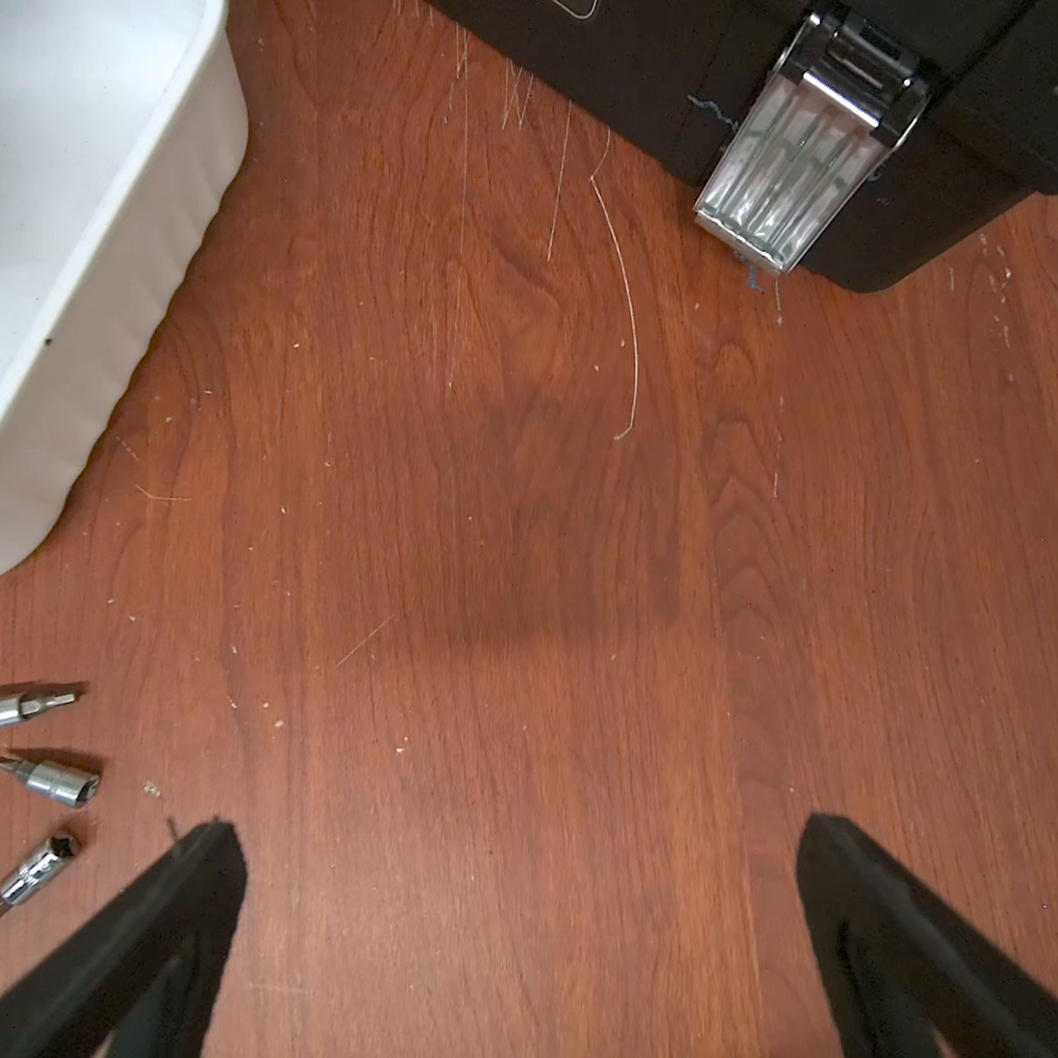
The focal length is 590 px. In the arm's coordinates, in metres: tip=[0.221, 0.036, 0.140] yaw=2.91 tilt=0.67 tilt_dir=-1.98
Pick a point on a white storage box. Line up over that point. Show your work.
White storage box: pixel (27, 141)
Going straight down, the gripper lands at: (485, 738)
Gap right in the image: about -0.188 m
Gap up in the image: about 0.216 m
Image right, in the arm's axes = (cos(yaw), sin(yaw)) = (cos(2.91), sin(2.91)) = (-0.973, 0.230)
Image up, in the arm's axes = (-sin(yaw), cos(yaw)) = (-0.230, -0.973)
Move = gap right * image right + gap up * image up = -0.188 * (-0.973, 0.230) + 0.216 * (-0.230, -0.973) = (0.133, -0.253) m
New position = tip + move = (0.221, 0.036) + (0.133, -0.253) = (0.354, -0.217) m
Distance to move = sqrt(0.133^2 + (-0.253)^2) = 0.286 m
Lined up already (within 0.02 m)? 0.286 >= 0.02, so no
